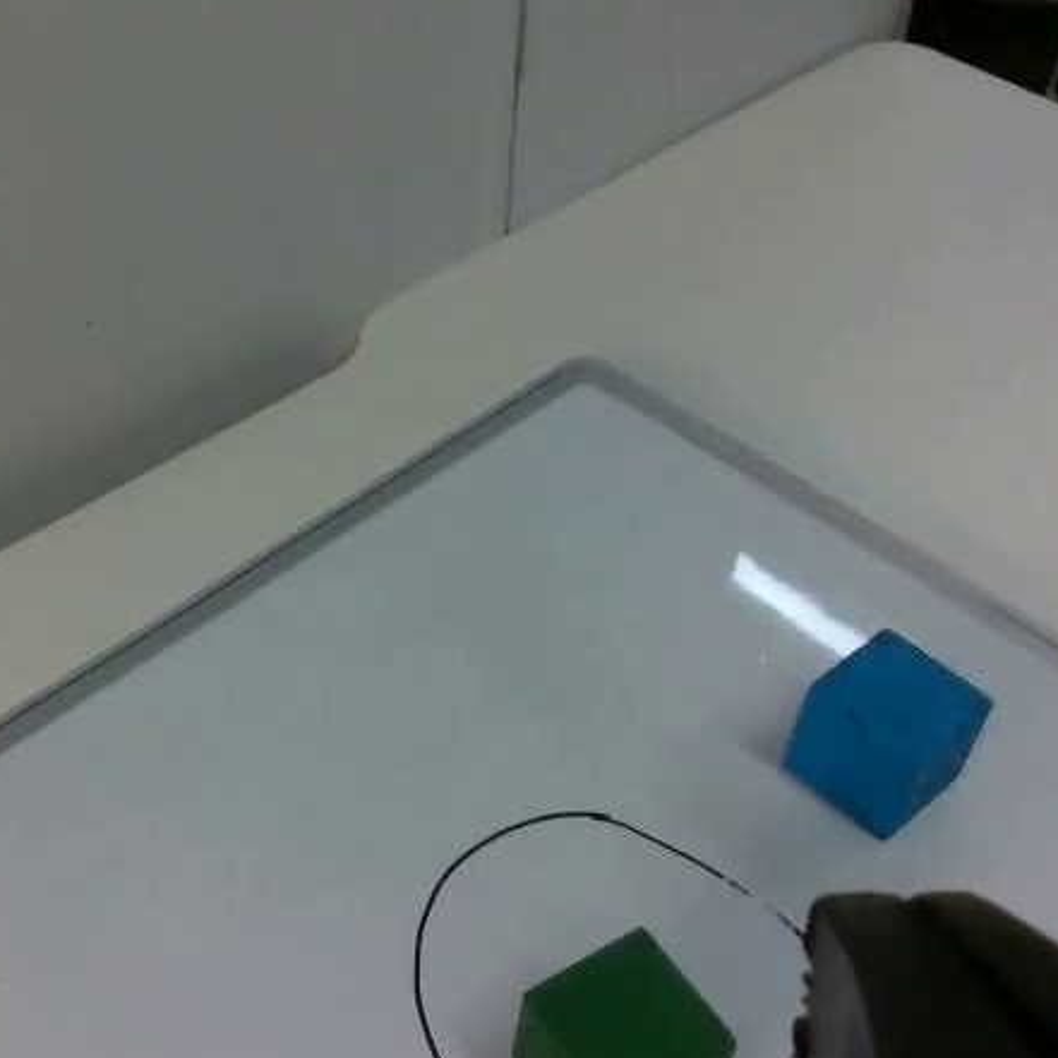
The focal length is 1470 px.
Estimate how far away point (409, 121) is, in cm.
78.5
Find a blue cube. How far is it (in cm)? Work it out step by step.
Location: (888, 725)
Endpoints: (830, 803), (936, 661)
Apparent size = sqrt((936 - 830)^2 + (803 - 661)^2) = 177 px
Physical size: about 6.9 cm
Depth = focal length * physical size / apparent size = 1470 * 6.9 / 177 = 57.3 cm
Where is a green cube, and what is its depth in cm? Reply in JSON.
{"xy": [622, 1052], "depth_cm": 47.0}
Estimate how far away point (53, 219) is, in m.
0.667
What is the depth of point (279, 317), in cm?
81.4
